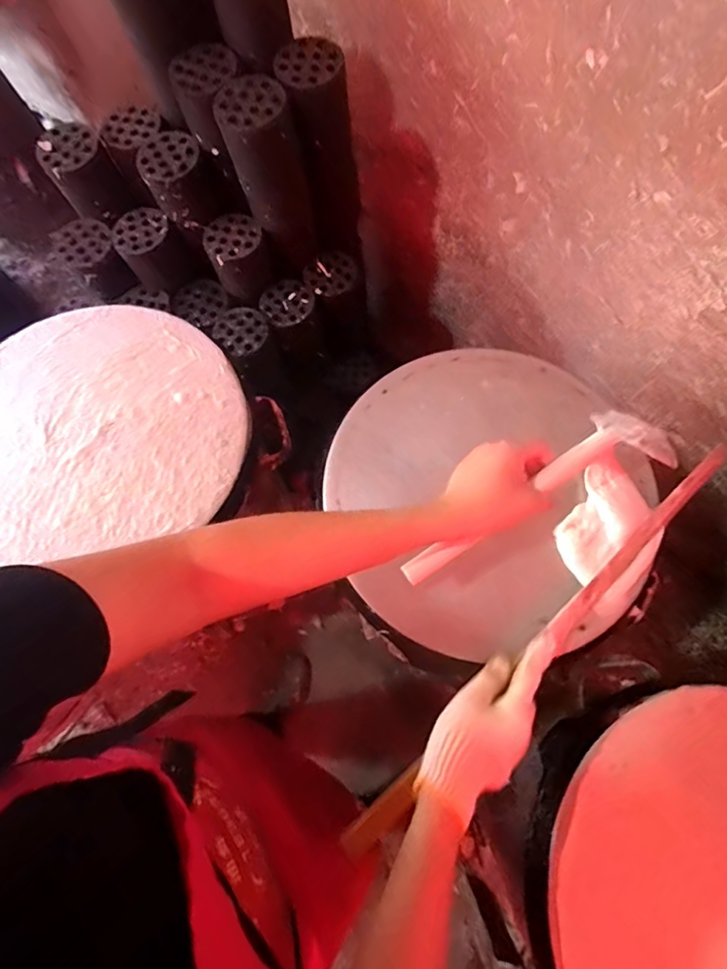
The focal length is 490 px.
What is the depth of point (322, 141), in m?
0.742
